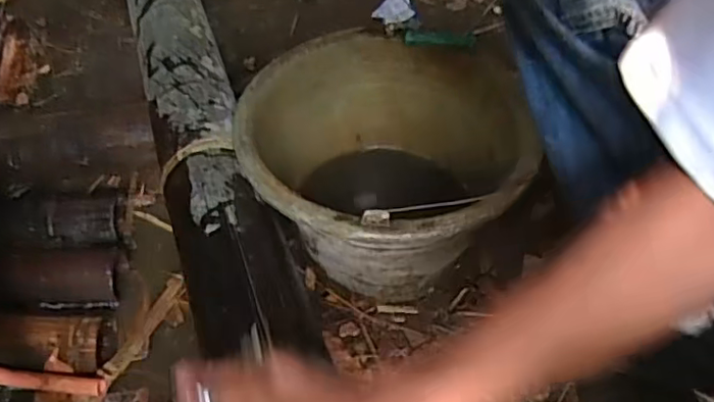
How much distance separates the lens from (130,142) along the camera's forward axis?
2.542ft

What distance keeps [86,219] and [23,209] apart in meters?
0.084

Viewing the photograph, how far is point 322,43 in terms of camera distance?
0.674 metres

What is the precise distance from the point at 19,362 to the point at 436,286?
17.57 inches

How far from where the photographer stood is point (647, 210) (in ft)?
1.062

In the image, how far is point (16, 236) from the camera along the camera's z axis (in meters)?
0.741

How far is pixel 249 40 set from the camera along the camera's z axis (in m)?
1.033

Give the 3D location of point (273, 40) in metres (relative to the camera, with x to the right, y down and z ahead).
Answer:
(-0.138, -0.266, 1.034)

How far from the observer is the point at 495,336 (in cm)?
34.2

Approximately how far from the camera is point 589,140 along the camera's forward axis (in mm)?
456

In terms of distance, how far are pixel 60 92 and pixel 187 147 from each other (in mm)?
499

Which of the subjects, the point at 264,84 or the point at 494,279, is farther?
the point at 494,279

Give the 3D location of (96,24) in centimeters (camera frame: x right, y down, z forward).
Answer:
(-44.2, -29.8, 105.7)

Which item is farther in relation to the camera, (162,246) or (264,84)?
(162,246)

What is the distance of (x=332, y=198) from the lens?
0.708 m

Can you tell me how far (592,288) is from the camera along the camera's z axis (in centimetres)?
32.8

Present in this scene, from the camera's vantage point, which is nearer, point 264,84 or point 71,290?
point 264,84

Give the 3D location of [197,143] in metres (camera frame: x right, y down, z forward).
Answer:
(-0.150, -0.054, 0.584)

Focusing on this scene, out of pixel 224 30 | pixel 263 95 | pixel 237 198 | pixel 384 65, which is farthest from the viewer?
pixel 224 30

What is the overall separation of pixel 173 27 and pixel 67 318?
345 mm

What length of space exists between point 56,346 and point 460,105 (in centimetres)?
50.0

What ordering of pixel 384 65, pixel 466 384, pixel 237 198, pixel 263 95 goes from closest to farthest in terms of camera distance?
pixel 466 384 < pixel 237 198 < pixel 263 95 < pixel 384 65

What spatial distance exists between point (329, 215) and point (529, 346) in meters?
0.224
